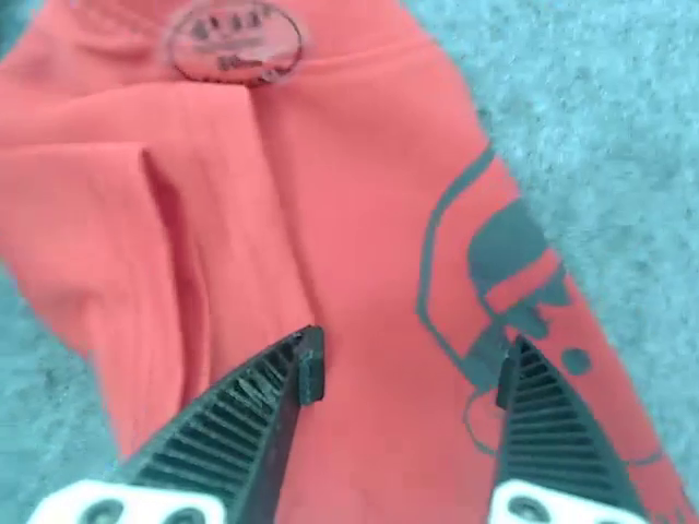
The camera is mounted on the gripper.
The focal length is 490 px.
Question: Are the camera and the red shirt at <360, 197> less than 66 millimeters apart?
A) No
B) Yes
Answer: A) No

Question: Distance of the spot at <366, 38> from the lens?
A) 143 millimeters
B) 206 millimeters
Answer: A) 143 millimeters

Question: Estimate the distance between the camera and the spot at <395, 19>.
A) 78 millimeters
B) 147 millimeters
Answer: B) 147 millimeters

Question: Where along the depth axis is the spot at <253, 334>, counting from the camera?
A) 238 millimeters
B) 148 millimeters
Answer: B) 148 millimeters

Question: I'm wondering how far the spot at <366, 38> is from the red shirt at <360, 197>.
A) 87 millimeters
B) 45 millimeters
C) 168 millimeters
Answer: B) 45 millimeters

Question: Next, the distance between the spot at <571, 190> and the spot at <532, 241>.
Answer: 29 millimeters

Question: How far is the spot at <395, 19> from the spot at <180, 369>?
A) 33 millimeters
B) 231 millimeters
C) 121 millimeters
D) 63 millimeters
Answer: C) 121 millimeters

